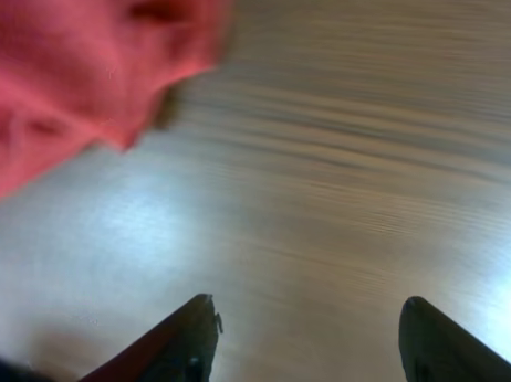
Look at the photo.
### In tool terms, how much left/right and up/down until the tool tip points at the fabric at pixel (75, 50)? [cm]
13.8 to the left; 5.5 up

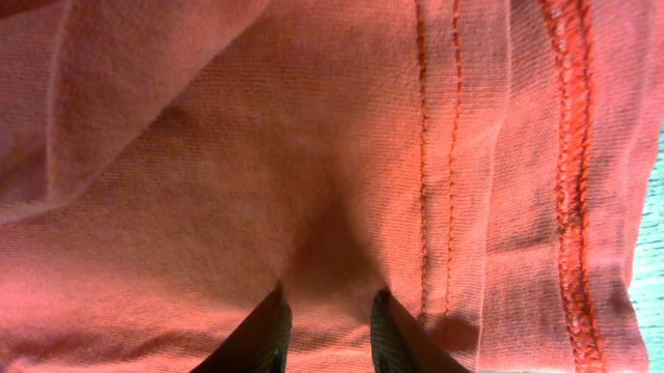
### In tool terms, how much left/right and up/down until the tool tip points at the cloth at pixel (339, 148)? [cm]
0.3 to the right; 4.6 up

